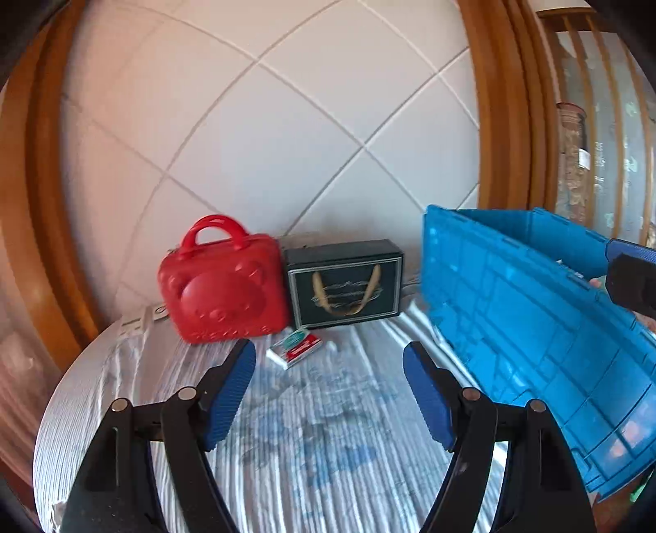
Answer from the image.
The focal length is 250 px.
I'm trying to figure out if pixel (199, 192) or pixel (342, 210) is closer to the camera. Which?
Pixel (199, 192).

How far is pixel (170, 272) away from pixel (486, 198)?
952 mm.

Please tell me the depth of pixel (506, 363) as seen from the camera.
266 mm.

